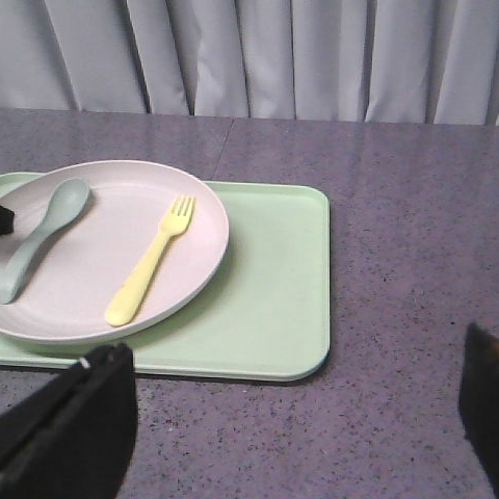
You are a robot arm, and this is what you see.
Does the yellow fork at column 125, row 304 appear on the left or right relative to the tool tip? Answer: Left for the yellow fork.
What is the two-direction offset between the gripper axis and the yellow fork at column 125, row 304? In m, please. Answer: You'd move 0.135 m to the left and 0.126 m down.
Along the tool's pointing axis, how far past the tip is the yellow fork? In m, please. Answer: 0.273 m ahead.
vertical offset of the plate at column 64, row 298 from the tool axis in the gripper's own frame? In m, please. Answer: For the arm to point straight at the plate at column 64, row 298, its up/down shift in the gripper's frame is 0.125 m down.
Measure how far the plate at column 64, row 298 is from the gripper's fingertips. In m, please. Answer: Looks like 0.359 m.
